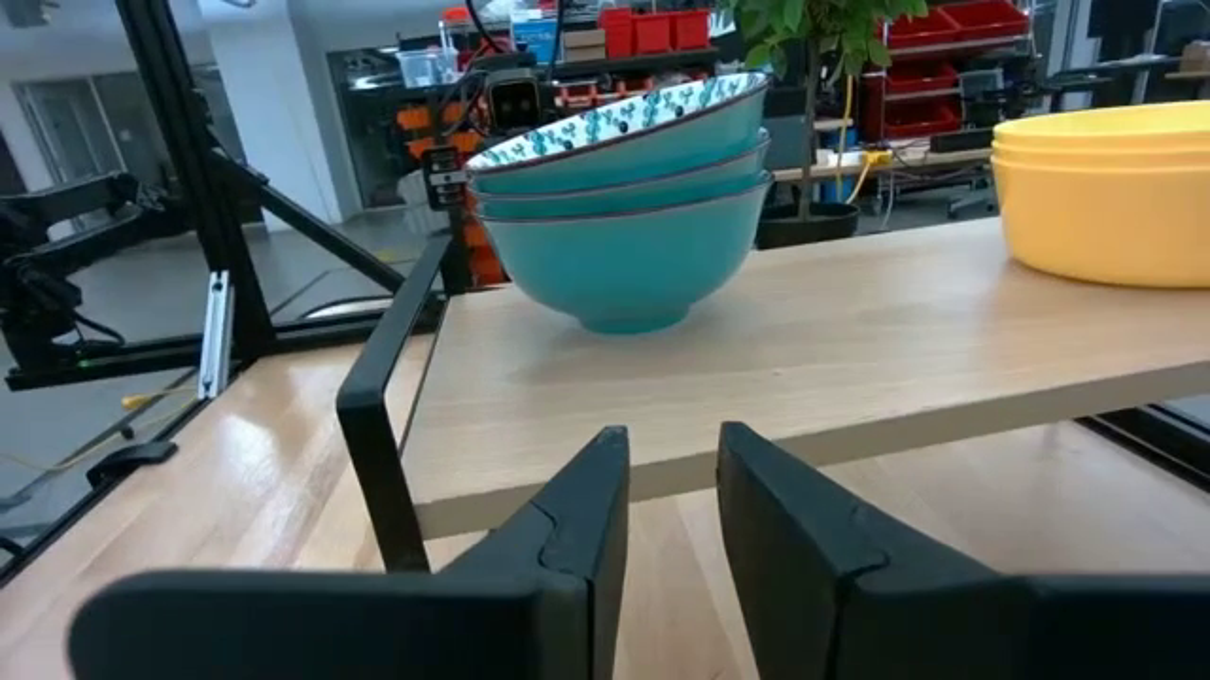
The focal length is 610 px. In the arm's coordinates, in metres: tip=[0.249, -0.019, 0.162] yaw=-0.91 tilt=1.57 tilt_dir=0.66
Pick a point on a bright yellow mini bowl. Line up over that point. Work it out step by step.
Bright yellow mini bowl: pixel (1161, 159)
Spot straight below the gripper: (681, 596)
Offset right in the picture ≈ 0.189 m
Offset up in the picture ≈ 0.126 m
Picture right, in the arm's axes = (cos(yaw), sin(yaw)) = (cos(-0.91), sin(-0.91)) = (0.614, -0.790)
Picture up, in the arm's axes = (-sin(yaw), cos(yaw)) = (0.790, 0.614)
Move = offset right × picture right + offset up × picture up = 0.189 × (0.614, -0.790) + 0.126 × (0.790, 0.614) = (0.216, -0.072) m
Goal = tip + move = (0.249, -0.019) + (0.216, -0.072) = (0.465, -0.091) m
Length of the move = √(0.216² + (-0.072)²) = 0.228 m
Already lined up (within 0.02 m)? 0.228 ≥ 0.02, so no
